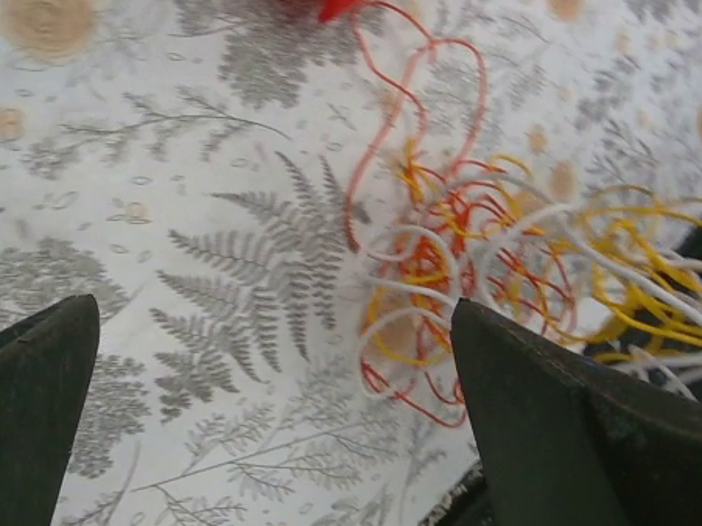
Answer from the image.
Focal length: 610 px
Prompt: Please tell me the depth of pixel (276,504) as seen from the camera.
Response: approximately 0.315 meters

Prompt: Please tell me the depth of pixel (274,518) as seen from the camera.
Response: approximately 0.314 meters

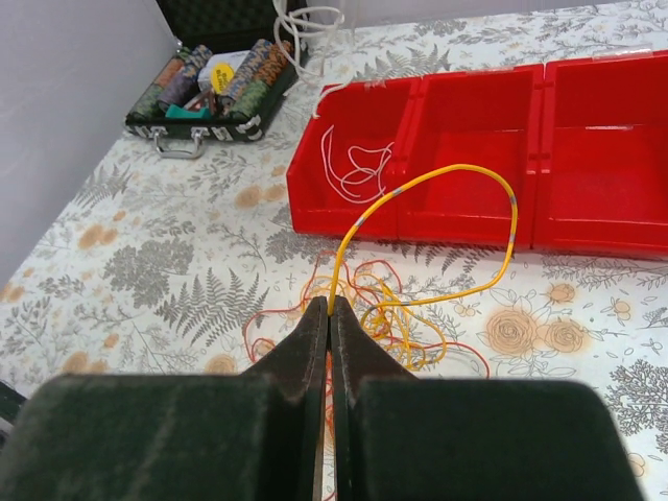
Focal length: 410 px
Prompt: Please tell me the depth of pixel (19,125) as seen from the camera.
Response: approximately 0.672 meters

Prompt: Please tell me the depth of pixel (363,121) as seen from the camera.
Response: approximately 0.510 meters

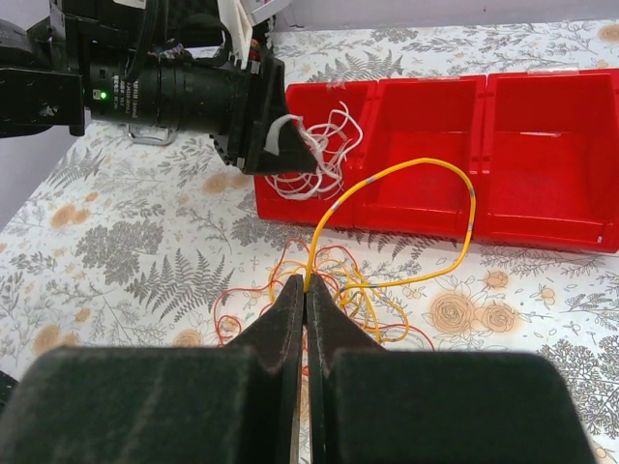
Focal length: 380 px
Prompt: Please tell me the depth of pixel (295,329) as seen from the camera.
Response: approximately 0.092 meters

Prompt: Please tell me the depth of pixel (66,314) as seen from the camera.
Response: approximately 0.507 meters

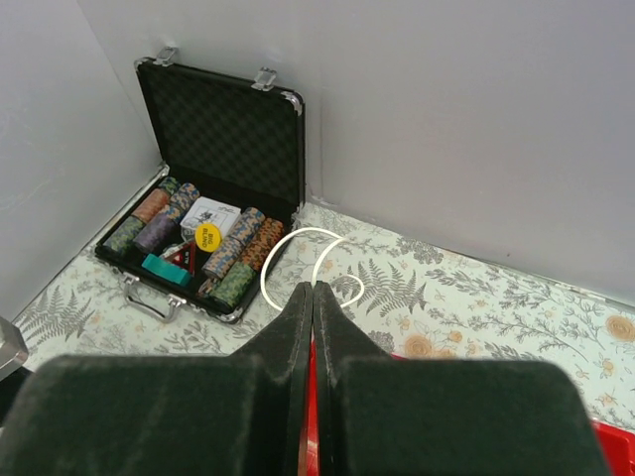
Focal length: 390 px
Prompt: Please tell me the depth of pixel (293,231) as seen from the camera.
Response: approximately 0.656 meters

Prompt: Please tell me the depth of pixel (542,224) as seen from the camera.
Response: approximately 0.543 meters

